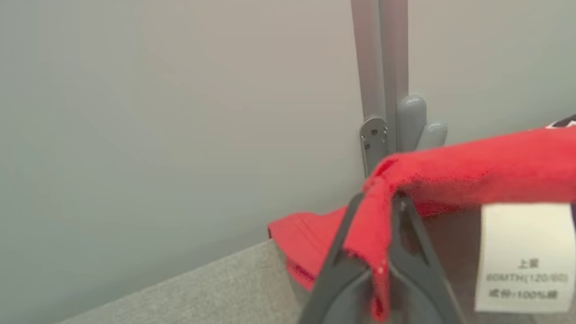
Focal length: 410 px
What's the z-distance of the spot at <548, 177> from the camera?
a: 204 millimeters
b: 107 millimeters
b

Next, the distance between the spot at <406, 32> and the spot at <494, 85>.
a: 171 millimeters
b: 119 millimeters
a

what depth is the spot at <494, 85> at
a: 862 millimeters
b: 526 millimeters
b

Is the spot at <490, 188> set back farther from the camera than the spot at <267, 35>?
a: Yes
b: No
b

Along the viewing direction, how far away is the spot at <406, 32>?
a: 452 millimeters
b: 266 millimeters
c: 768 millimeters
a

Give me the range from the camera to the spot at <107, 188>.
a: 274 millimeters
b: 458 millimeters
b

Report the depth value at the spot at <84, 78>.
a: 189 millimeters
b: 395 millimeters
b

